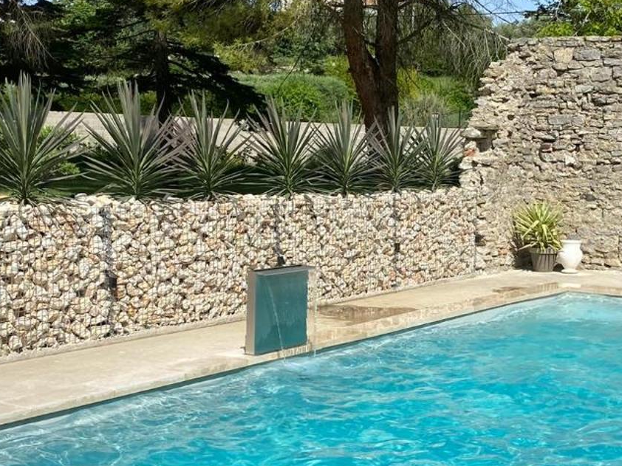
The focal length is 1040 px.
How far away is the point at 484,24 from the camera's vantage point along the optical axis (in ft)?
58.4

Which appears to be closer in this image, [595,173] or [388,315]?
[388,315]

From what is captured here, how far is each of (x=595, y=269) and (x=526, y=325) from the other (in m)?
4.61

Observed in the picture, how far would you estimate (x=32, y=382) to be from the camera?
768 cm

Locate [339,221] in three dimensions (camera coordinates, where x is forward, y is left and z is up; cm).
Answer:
(1210, -34, 12)

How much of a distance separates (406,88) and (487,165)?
6.99 metres

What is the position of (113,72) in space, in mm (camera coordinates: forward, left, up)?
(23382, 4221, 3433)

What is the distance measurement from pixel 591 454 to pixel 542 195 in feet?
31.9

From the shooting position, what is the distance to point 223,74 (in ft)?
75.9

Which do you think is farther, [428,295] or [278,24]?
[278,24]

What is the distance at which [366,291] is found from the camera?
1268 cm

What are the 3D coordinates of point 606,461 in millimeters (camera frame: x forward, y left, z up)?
(6506, -1904, -1467)

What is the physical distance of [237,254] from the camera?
35.3 feet

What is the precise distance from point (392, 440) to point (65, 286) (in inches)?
138

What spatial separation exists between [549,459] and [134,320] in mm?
4592

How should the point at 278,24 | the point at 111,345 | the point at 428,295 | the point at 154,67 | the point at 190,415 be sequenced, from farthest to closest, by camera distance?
the point at 154,67
the point at 278,24
the point at 428,295
the point at 111,345
the point at 190,415

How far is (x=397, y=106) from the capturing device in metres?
16.0

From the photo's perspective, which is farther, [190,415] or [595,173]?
[595,173]

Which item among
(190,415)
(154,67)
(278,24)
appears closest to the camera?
(190,415)

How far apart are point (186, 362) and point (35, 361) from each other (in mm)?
1226

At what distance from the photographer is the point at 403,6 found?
17334 millimetres

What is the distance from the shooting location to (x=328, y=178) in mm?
12514

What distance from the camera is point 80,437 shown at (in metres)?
6.82
